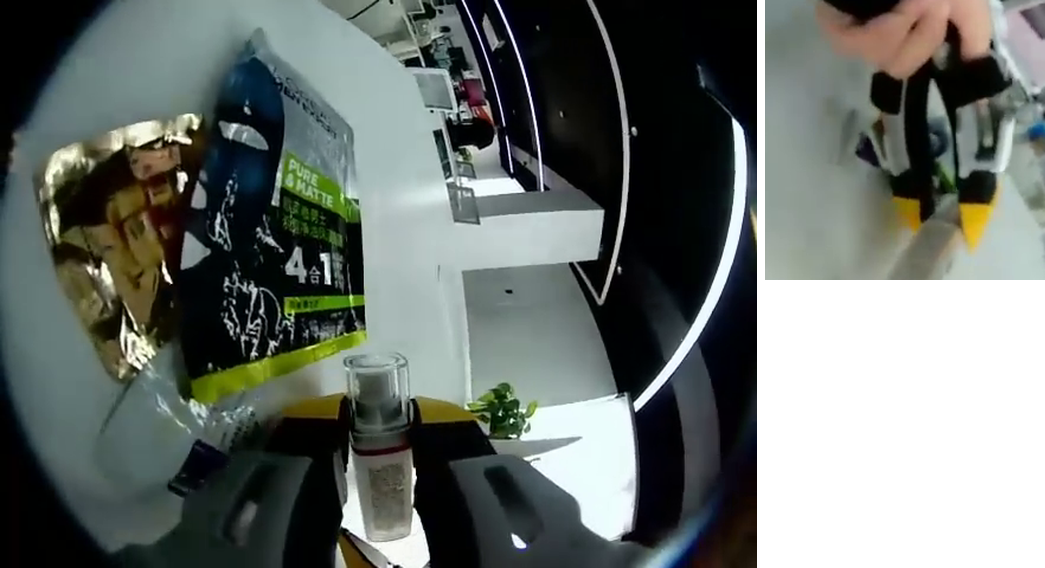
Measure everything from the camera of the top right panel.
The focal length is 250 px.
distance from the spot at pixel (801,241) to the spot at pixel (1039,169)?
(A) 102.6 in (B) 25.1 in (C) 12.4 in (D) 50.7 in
A
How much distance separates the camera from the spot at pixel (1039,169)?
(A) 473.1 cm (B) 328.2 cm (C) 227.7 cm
C
